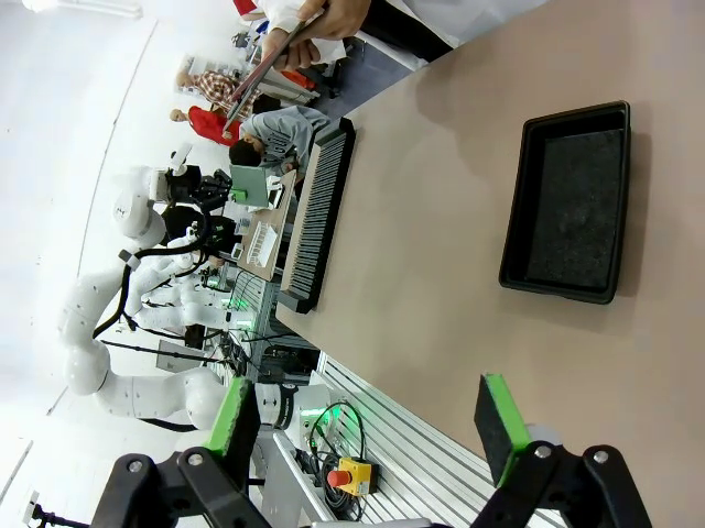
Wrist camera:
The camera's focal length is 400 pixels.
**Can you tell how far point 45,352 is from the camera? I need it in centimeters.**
428.6cm

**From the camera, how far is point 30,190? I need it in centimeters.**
391.7cm

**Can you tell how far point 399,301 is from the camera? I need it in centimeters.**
61.9cm

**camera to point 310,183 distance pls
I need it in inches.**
45.1in

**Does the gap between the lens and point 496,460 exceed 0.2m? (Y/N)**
N

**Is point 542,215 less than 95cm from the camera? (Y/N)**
Y

